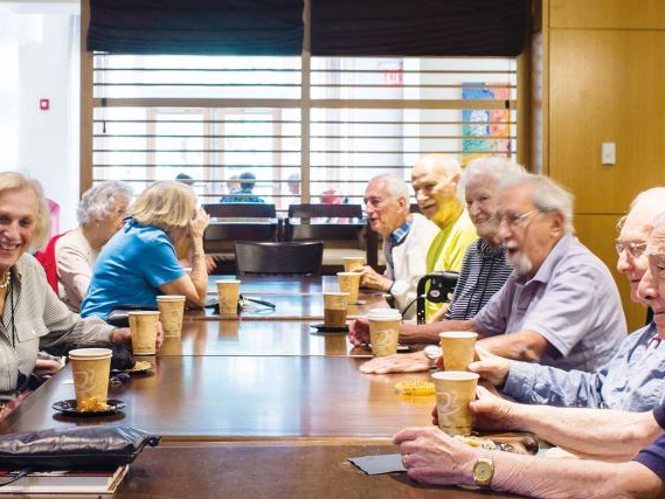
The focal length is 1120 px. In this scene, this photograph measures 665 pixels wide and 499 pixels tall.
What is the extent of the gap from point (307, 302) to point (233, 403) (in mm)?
2103

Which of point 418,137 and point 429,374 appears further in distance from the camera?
point 418,137

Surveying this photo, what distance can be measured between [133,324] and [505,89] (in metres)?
4.57

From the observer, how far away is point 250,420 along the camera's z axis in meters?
2.26

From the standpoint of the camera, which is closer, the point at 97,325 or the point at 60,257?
the point at 97,325

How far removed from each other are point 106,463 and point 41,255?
3.25 meters

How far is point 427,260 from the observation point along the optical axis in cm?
508

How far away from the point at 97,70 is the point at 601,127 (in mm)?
3083

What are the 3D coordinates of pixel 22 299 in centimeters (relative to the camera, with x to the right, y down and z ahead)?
(-89, 14, 318)

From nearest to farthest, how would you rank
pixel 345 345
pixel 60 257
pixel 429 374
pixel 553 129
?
1. pixel 429 374
2. pixel 345 345
3. pixel 60 257
4. pixel 553 129

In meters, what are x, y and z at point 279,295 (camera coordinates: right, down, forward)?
(-0.23, 0.19, 4.78)

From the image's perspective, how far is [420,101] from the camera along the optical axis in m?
7.11

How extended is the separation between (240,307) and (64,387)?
5.32 feet

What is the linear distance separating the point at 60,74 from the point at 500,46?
5.62m

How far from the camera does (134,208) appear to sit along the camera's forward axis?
14.1 ft

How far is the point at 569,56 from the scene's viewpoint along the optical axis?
6617 mm

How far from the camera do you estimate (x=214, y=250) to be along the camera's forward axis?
23.3 ft

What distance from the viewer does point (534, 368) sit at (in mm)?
2712

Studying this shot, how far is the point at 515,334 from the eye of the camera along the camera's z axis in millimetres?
3126

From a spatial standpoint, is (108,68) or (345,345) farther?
(108,68)

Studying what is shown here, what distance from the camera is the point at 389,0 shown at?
22.4 feet

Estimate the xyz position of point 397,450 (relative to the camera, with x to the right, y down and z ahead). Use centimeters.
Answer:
(12, 36, 204)

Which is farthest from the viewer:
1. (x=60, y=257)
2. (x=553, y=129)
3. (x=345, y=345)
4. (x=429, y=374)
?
(x=553, y=129)
